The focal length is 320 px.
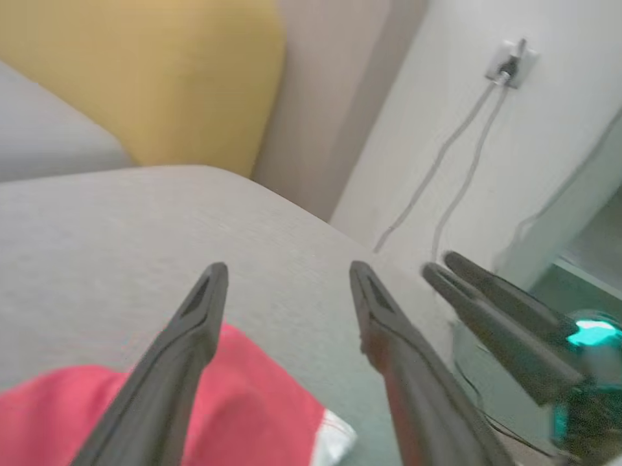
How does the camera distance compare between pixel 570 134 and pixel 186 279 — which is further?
pixel 570 134

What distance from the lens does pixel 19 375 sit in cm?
15.0

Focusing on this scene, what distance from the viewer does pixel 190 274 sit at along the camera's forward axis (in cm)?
27.4

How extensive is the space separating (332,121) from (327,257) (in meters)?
0.38

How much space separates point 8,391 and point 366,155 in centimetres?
78.8

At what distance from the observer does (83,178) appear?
0.34m

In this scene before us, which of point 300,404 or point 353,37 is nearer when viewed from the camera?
point 300,404

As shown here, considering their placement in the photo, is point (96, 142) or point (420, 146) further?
point (420, 146)

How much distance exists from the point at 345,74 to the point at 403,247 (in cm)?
43.6

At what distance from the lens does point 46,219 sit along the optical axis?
0.26 metres

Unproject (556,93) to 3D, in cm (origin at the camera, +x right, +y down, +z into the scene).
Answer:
(47.8, -27.3, 64.5)

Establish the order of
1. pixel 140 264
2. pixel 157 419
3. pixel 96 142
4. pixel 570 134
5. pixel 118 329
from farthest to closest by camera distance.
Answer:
pixel 570 134 → pixel 96 142 → pixel 140 264 → pixel 118 329 → pixel 157 419

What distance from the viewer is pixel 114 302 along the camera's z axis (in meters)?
0.21

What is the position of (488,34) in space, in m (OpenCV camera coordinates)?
(0.358, -0.402, 0.668)

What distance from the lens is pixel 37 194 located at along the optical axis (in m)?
0.28

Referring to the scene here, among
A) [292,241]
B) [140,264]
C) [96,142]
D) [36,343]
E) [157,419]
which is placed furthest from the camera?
[96,142]

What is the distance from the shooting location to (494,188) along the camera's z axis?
72.0 cm

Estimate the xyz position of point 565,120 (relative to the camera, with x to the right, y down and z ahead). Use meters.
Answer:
(0.500, -0.222, 0.649)

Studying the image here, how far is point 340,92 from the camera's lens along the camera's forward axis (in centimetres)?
66.6

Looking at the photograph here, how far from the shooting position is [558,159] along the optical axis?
668mm

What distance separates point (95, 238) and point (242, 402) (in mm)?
195

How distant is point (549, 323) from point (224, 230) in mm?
300

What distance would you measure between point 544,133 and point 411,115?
0.868 ft
